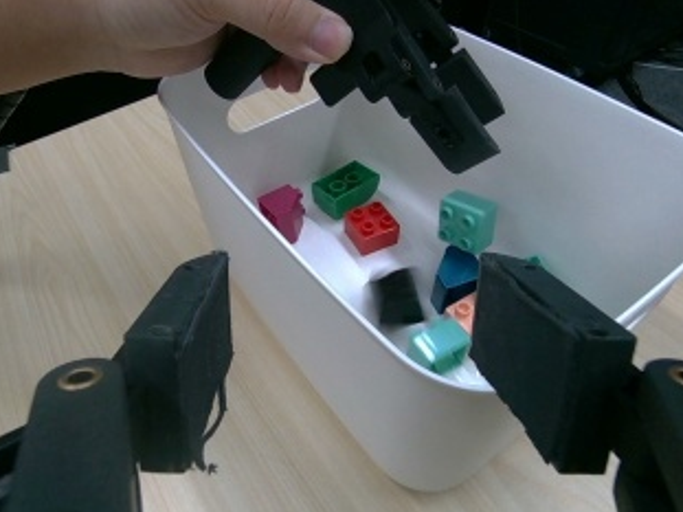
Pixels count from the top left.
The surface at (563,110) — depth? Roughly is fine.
268 millimeters
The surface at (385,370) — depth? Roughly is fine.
169 millimeters
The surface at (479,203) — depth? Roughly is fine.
292 millimeters
